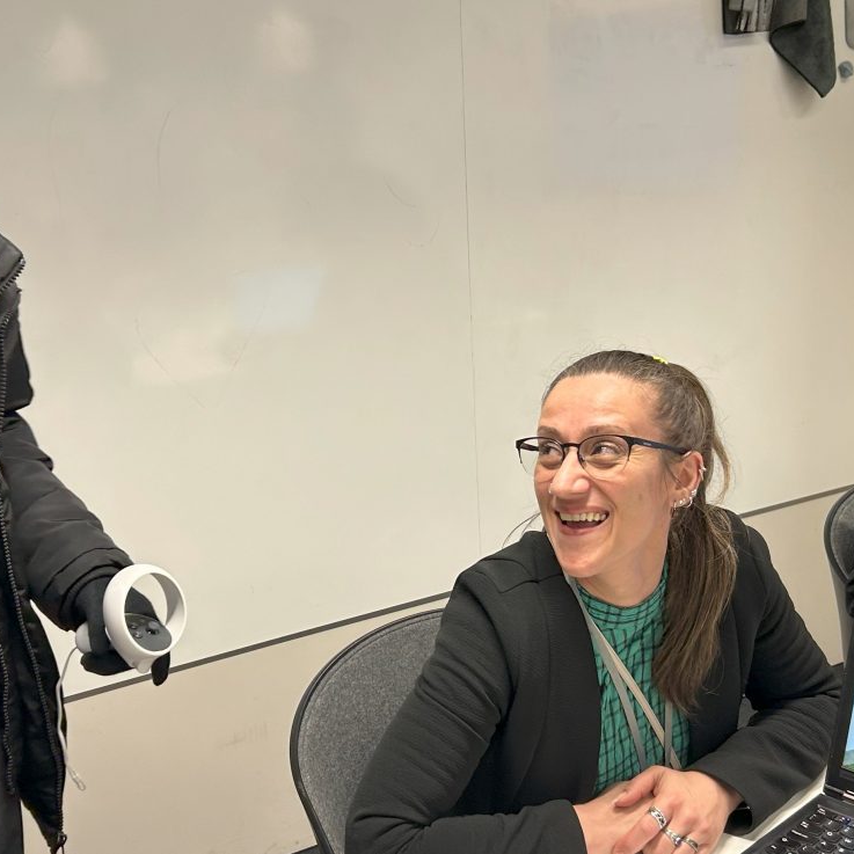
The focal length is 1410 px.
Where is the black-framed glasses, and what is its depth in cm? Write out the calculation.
Location: (586, 451)
Endpoints: (516, 454), (688, 449)
Size in pixels = sqrt((688 - 516)**2 + (454 - 449)**2) = 172 px
Actual size ~ 16.2 cm
Depth = focal length * actual size / size in pixels = 1410 * 16.2 / 172 = 132.8 cm
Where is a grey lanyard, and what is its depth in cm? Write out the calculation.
Location: (634, 692)
Endpoints: (566, 576), (673, 767)
Size in pixels = sqrt((673 - 566)**2 + (767 - 576)**2) = 219 px
Actual size ~ 20.5 cm
Depth = focal length * actual size / size in pixels = 1410 * 20.5 / 219 = 132.0 cm
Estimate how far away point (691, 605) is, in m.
1.359
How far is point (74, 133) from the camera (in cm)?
184.8
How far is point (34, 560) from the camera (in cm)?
125.8
